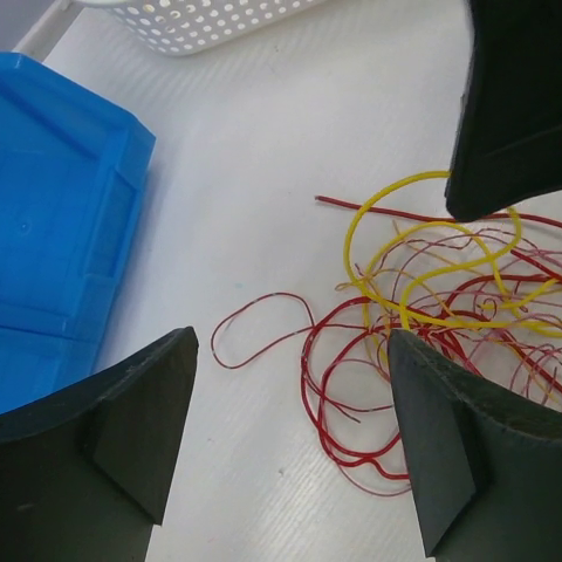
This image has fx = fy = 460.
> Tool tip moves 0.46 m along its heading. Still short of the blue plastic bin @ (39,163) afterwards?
No
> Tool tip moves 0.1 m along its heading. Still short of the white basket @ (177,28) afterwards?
Yes
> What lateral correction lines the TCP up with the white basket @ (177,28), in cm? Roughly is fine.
That's 9 cm to the left.
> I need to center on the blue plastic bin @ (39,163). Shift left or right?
Left, as far as I can tell.
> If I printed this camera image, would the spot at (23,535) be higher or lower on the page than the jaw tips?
The spot at (23,535) is lower in the camera image.
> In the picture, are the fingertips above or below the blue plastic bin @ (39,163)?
In the picture, the fingertips are below the blue plastic bin @ (39,163).
